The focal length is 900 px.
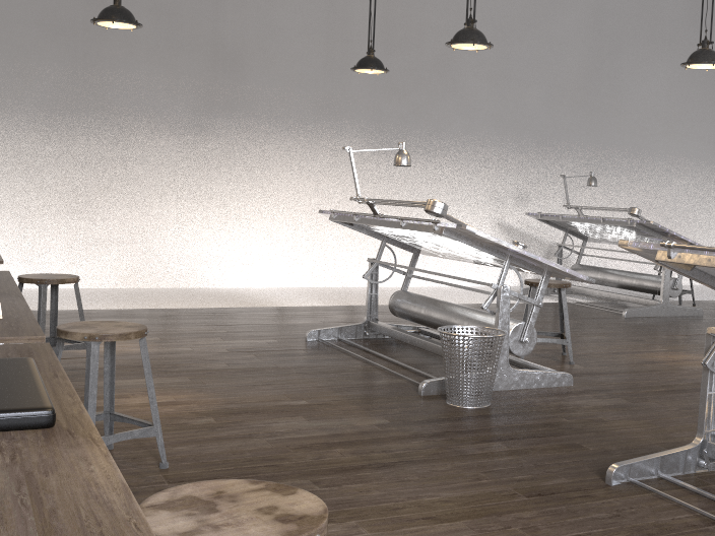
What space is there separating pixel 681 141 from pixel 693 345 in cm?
576

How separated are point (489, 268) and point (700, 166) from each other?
3564 mm

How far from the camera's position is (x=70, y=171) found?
344 inches

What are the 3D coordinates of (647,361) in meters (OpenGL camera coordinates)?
(1.95, -0.63, -5.99)

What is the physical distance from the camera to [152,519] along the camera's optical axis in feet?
4.78

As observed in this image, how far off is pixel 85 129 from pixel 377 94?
312 centimetres

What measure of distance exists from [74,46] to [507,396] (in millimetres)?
5915

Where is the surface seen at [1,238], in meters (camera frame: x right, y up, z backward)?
(-3.31, 0.28, -8.57)

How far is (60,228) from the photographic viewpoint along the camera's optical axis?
28.8 ft

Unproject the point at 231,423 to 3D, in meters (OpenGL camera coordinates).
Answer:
(-0.56, -0.69, -4.05)

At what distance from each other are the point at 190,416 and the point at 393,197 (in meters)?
6.28

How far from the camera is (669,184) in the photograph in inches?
462

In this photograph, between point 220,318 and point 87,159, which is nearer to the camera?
point 220,318

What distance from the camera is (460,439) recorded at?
392 cm

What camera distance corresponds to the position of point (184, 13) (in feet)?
29.6

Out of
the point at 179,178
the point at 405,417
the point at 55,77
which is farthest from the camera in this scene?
the point at 179,178

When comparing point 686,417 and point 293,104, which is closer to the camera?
point 686,417

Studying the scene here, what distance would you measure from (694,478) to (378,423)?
1390 mm

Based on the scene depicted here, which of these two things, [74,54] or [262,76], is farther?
[262,76]

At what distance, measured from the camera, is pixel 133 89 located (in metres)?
8.90

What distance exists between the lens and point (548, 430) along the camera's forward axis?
4.10 metres

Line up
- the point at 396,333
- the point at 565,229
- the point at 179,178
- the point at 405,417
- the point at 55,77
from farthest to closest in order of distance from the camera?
the point at 565,229, the point at 179,178, the point at 55,77, the point at 396,333, the point at 405,417

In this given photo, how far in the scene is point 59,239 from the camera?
345 inches
